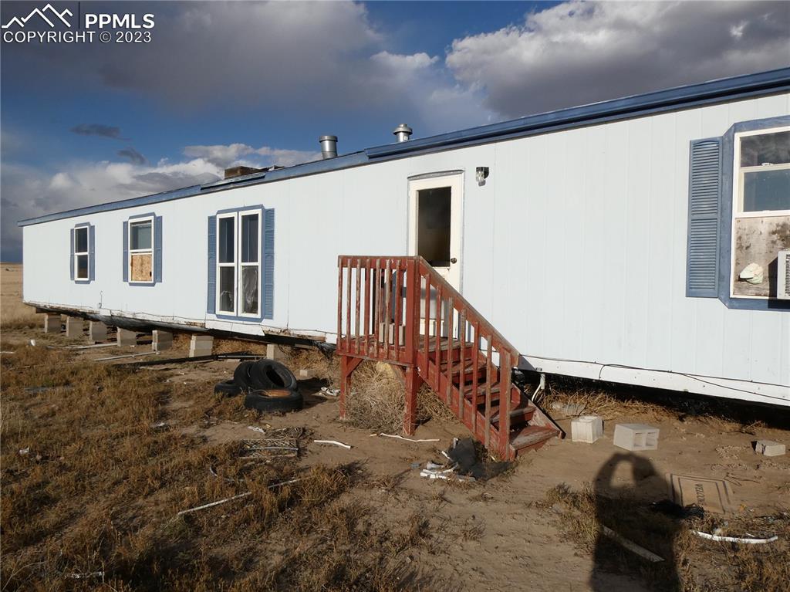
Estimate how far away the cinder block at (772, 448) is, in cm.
518.6
